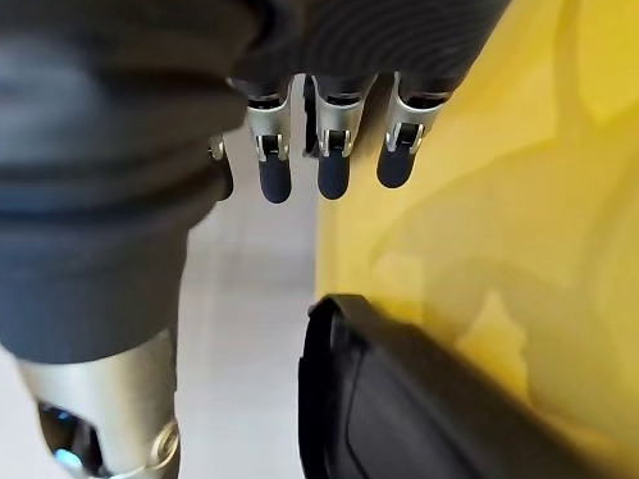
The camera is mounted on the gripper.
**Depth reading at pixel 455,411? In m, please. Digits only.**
0.169

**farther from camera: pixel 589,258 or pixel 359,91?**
pixel 589,258

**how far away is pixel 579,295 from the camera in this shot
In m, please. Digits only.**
0.147

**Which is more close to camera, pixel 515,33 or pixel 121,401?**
pixel 121,401

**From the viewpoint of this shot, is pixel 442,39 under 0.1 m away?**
yes

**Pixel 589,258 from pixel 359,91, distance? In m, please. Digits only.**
0.100

